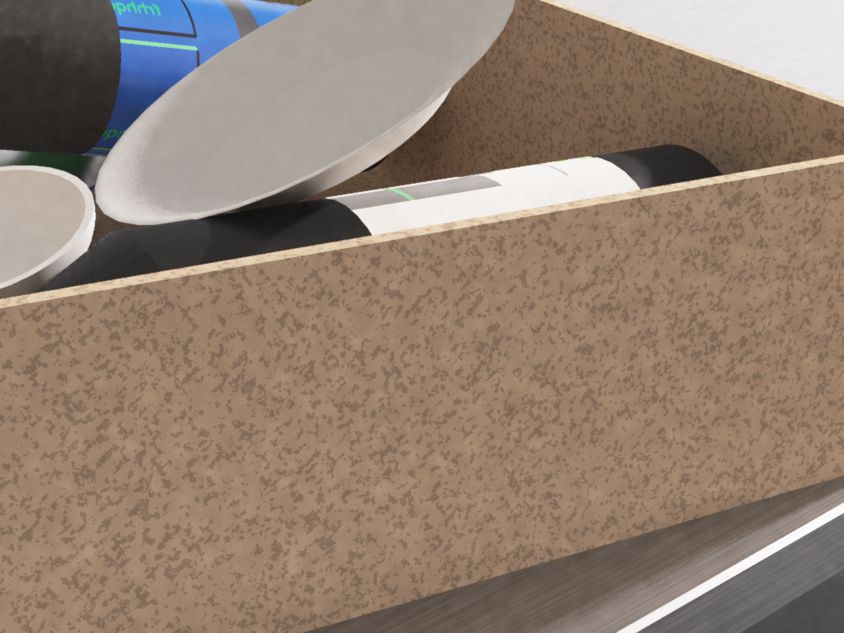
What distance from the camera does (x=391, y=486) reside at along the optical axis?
55.9cm

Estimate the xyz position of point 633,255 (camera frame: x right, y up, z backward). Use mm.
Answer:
(65, 19, -580)

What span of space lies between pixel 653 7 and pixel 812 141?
27.52 inches

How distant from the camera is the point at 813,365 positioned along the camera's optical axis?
643mm

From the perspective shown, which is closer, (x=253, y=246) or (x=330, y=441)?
(x=330, y=441)

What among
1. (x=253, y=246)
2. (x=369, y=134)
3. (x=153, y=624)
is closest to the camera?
(x=153, y=624)

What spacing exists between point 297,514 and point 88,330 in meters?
0.094

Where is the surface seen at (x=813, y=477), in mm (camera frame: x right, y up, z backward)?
(138, -57, -663)

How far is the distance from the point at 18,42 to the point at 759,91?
29.9 centimetres

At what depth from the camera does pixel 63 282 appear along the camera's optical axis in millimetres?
603

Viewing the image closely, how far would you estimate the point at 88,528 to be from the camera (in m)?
0.506

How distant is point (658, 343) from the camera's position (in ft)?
1.966

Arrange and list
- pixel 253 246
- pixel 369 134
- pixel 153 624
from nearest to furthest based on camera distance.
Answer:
pixel 153 624 → pixel 253 246 → pixel 369 134

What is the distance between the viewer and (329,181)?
64.6 cm

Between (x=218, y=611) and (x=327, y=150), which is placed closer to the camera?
(x=218, y=611)

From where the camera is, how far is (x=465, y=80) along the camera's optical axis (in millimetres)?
889

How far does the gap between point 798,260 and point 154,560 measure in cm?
23.8

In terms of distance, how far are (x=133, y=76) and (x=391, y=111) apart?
165 mm

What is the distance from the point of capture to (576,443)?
595 millimetres

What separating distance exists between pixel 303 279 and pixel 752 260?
16.8cm

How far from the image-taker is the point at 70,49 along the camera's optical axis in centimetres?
77.6

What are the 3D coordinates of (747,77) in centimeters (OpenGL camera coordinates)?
(12.5, 9.2, -72.2)

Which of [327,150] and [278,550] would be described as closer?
[278,550]
